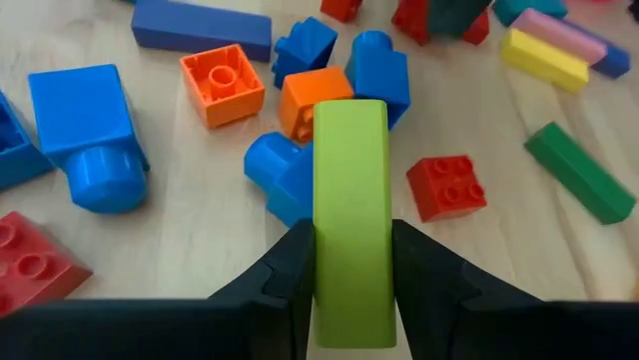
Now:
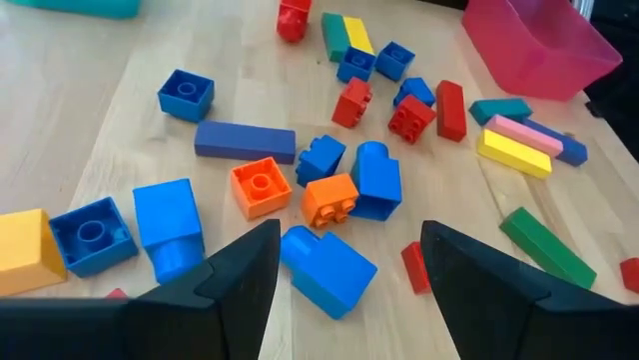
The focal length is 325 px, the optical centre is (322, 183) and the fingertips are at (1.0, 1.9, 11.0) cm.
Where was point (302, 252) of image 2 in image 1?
[277, 166]
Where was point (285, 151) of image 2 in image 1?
[257, 42]
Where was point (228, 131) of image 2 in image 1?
[178, 13]
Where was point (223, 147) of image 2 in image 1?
[171, 33]
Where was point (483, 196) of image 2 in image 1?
[506, 109]
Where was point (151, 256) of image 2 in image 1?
[62, 167]
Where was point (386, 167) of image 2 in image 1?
[390, 61]
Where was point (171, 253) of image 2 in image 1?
[92, 163]
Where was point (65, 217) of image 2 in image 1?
out of view
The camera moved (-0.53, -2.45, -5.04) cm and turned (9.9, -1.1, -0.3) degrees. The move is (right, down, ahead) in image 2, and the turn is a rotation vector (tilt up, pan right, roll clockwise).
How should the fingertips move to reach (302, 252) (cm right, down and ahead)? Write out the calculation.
Same point in image 1: (277, 166)
Lens distortion: small
Corrected for the turn = (277, 166) rotated by (-9.9, 1.1, 0.3) degrees = (283, 222)
Disparity in y = 222 - 252 = -30 px
Pixels from centre = 222 - 183 = 39 px
Depth = (focal length * move down - pixels from centre * move ahead) / disparity = (325 * (-2.45) - 39 * (-5.04)) / (-30) = (-796.25 - (-196.56)) / (-30) = -599.69 / (-30) = 20.0 cm
Right of the camera = (x - centre x) * depth / focal length = (302 - 322) * 20.0 / 325 = -1.2 cm
Down from the camera = (y - centre y) * depth / focal length = (252 - 183) * 20.0 / 325 = 4.2 cm
From the fingertips = (right, down, depth) - fingertips = (-1.2, 4.2, 20.0) - (1.0, 1.9, 11.0) = (-2.2, 2.3, 9.0) cm
Between the fingers? no
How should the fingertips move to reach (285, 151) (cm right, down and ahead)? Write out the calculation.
Same point in image 1: (257, 42)
Lens distortion: small
Corrected for the turn = (257, 42) rotated by (-9.9, 1.1, 0.3) degrees = (267, 105)
Disparity in y = 105 - 151 = -46 px
Pixels from centre = 105 - 183 = -78 px
Depth = (focal length * move down - pixels from centre * move ahead) / disparity = (325 * (-2.45) - (-78) * (-5.04)) / (-46) = (-796.25 - 393.12) / (-46) = -1189.37 / (-46) = 25.9 cm
Right of the camera = (x - centre x) * depth / focal length = (285 - 322) * 25.9 / 325 = -2.9 cm
Down from the camera = (y - centre y) * depth / focal length = (151 - 183) * 25.9 / 325 = -2.6 cm
From the fingertips = (right, down, depth) - fingertips = (-2.9, -2.6, 25.9) - (1.0, 1.9, 11.0) = (-3.9, -4.5, 14.9) cm
Between the fingers? no
